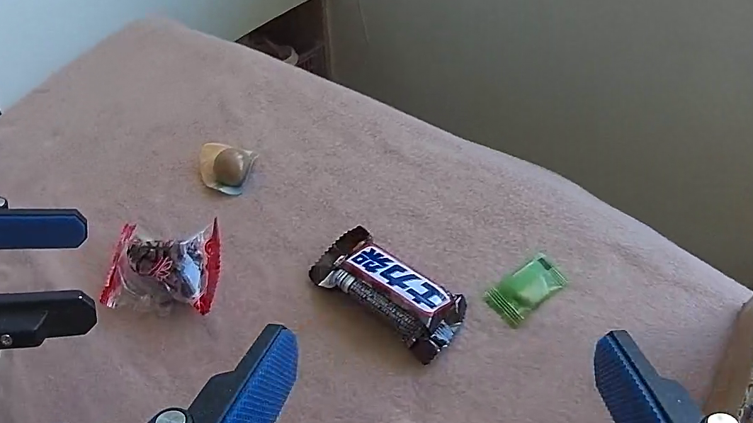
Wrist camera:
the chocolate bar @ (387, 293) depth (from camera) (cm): 20.8
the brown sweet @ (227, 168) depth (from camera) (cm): 25.9
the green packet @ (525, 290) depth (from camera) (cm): 23.1
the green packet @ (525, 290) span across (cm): 2.3
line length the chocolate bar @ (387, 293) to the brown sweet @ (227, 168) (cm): 14.2
